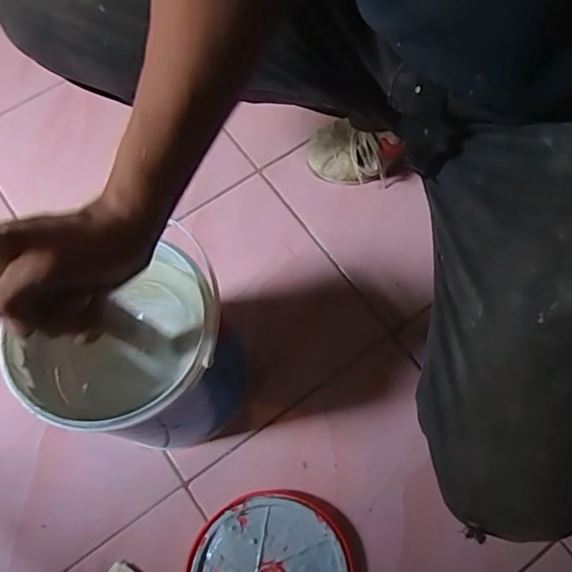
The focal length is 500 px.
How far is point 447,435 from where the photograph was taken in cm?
33.3

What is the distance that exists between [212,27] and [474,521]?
0.366 metres

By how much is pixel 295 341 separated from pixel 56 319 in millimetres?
328

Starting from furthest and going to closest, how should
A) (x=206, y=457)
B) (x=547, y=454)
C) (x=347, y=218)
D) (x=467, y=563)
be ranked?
1. (x=347, y=218)
2. (x=206, y=457)
3. (x=467, y=563)
4. (x=547, y=454)

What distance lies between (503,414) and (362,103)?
30.3 centimetres

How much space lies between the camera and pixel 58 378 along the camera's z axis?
504 mm

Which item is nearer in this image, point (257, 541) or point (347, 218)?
point (257, 541)

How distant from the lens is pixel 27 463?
2.009 feet

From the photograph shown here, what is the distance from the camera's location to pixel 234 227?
2.300 ft

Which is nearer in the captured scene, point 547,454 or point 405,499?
point 547,454

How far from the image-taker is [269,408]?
598 mm

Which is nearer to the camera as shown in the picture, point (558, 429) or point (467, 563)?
point (558, 429)

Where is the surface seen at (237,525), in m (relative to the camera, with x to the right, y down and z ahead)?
(-0.051, 0.263, 0.539)

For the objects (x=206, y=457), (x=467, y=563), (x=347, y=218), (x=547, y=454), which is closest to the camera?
(x=547, y=454)

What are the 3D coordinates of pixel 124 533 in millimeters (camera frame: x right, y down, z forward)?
(-176, 276, 566)

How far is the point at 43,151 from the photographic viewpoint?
0.793m

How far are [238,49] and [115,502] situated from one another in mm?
483

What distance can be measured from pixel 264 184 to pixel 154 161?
375 millimetres

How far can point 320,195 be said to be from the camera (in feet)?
2.347

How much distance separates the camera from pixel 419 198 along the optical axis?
685 millimetres

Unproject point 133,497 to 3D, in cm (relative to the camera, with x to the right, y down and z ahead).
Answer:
(-16.9, 24.2, 58.0)

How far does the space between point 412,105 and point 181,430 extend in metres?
0.429

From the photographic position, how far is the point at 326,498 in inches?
21.47
